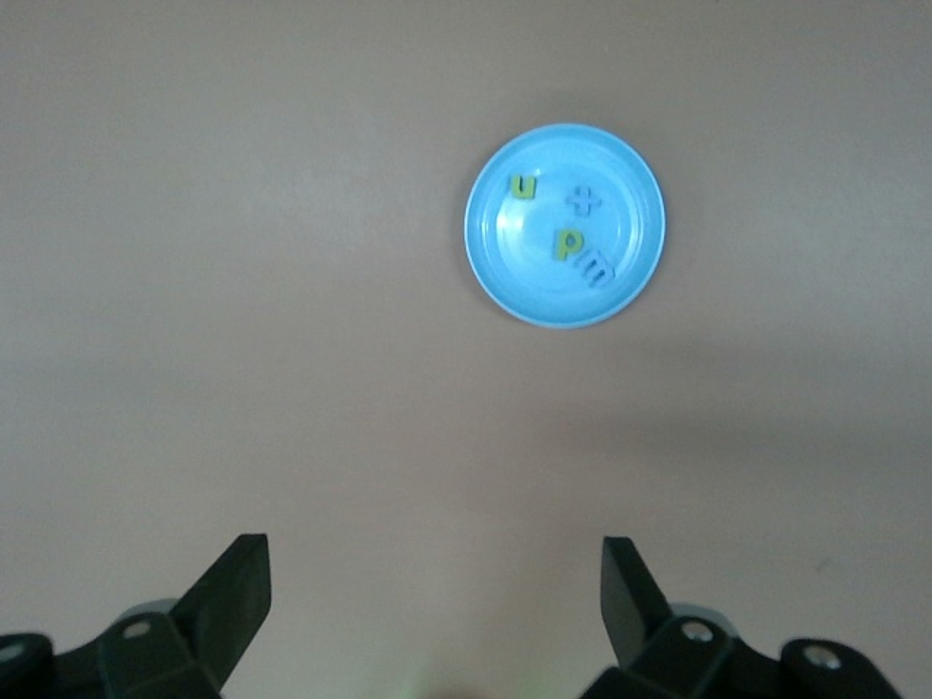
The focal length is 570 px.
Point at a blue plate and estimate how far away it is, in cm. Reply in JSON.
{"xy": [501, 254], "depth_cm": 59.7}
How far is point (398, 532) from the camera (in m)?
0.667
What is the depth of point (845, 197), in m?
0.561
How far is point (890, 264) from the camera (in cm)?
56.8
